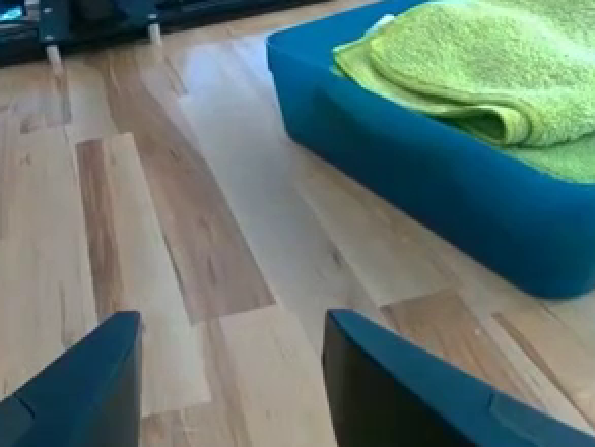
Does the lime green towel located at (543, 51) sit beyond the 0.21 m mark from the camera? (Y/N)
Y
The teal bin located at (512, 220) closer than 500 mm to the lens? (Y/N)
Y
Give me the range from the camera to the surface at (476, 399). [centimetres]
7.8
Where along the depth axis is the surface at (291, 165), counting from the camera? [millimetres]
439
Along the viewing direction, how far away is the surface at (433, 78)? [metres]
0.382
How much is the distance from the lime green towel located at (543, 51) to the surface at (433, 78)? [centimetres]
5.7
